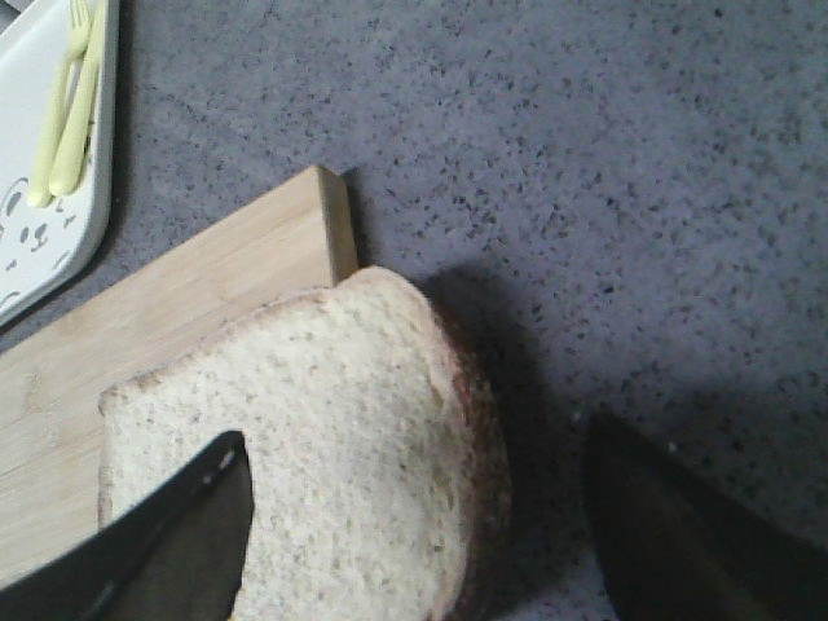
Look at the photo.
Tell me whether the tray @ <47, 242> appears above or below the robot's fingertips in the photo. above
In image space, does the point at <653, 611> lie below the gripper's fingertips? yes
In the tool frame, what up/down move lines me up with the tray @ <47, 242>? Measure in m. down: 0.027
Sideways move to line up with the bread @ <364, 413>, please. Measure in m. left: 0.015
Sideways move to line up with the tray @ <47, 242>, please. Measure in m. left: 0.206
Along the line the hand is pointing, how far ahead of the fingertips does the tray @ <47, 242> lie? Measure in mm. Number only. 245
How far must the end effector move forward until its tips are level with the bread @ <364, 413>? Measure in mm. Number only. 45
